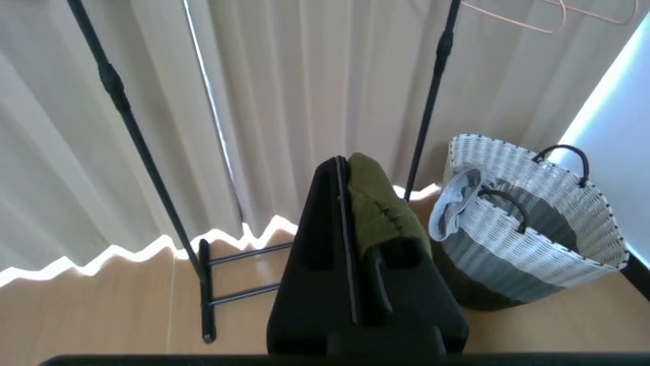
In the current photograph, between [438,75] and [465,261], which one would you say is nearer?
[438,75]

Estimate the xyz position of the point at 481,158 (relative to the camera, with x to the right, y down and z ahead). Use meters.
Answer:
(0.546, -0.081, 1.125)

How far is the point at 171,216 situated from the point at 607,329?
1.438 meters

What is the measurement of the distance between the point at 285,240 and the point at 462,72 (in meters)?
0.875

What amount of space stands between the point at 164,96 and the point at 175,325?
0.741m

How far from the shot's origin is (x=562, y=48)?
105.6 centimetres

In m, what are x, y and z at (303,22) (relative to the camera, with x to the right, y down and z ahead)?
(-0.045, -0.402, 0.840)

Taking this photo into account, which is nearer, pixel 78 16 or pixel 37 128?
pixel 78 16

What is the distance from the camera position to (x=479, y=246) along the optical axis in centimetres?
94.4

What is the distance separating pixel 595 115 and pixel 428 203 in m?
0.709

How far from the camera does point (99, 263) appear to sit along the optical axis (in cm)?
125.4

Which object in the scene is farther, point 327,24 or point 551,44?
point 551,44

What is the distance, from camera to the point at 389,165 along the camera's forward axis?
50.21 inches

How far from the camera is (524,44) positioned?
102.2 centimetres

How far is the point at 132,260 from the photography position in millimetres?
1270

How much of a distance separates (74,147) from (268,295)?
741 millimetres

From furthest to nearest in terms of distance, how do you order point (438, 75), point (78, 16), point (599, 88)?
point (599, 88), point (438, 75), point (78, 16)

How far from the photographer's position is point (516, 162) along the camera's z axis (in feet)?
3.521

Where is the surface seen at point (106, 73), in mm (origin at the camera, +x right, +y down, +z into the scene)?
(-390, -196, 601)

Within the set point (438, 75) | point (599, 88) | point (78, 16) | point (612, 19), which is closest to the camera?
point (78, 16)

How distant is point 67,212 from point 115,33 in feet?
2.160

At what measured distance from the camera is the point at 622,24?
102.4 centimetres

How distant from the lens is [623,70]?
1143 millimetres
